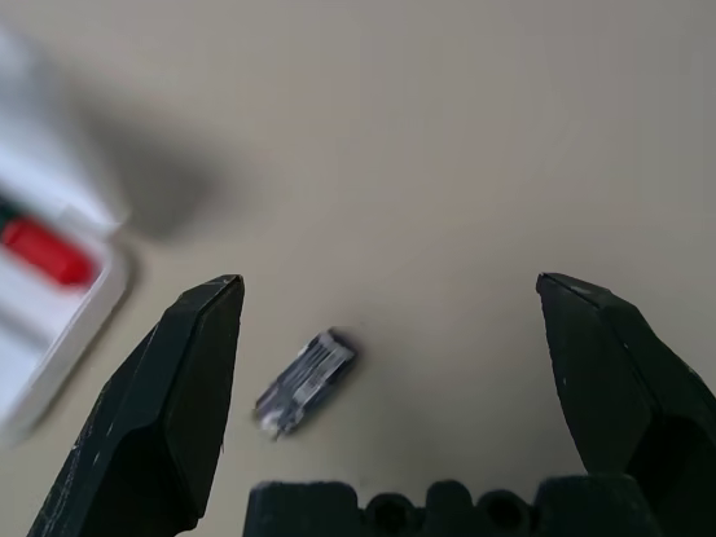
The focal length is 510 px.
Prompt: Which would the camera see as farther away: pixel [525, 108] or pixel [194, 366]?
Response: Pixel [525, 108] is further.

Prompt: What's the distance to pixel [405, 189] from the camera position? Roughly is fine.
Response: The camera is 8 inches from pixel [405, 189].

Prompt: Depth reading at pixel [654, 135]? Roughly is fine.
Response: The camera is 8 inches from pixel [654, 135].

Prompt: Straight-line distance, pixel [187, 353] to pixel [654, 135]? Roughly is fine.
Response: It comes to 8 inches.

Prompt: Check if pixel [645, 276] is closer to camera than pixel [187, 353]. Reply YES or NO.
Response: NO

